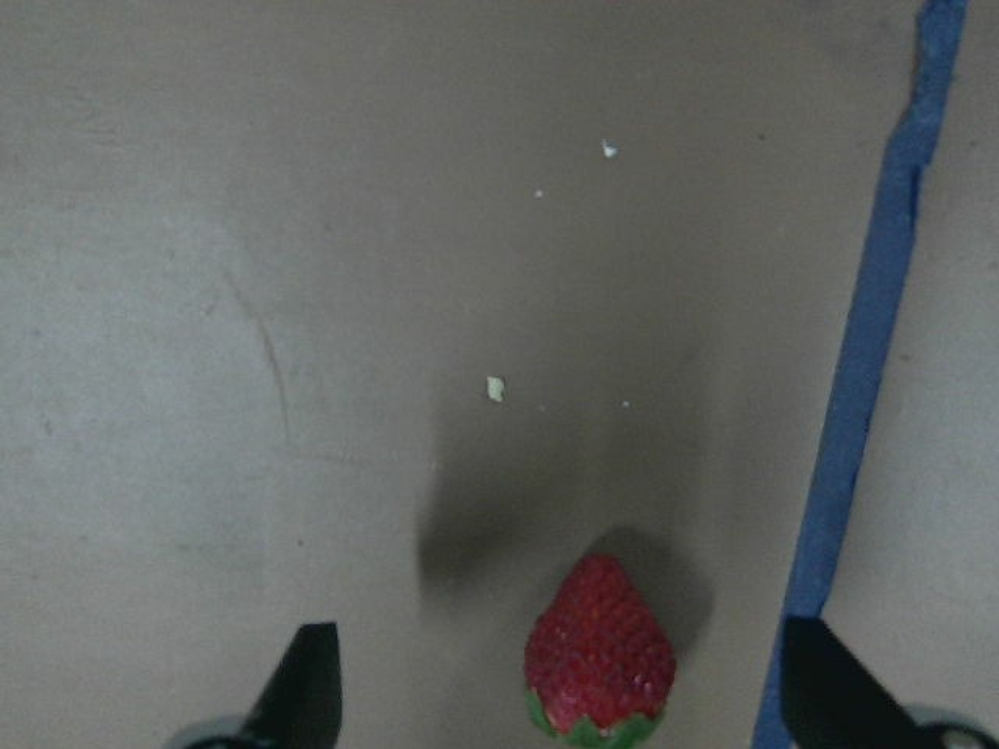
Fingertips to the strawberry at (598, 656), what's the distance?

0.6 inches from the fingertips.

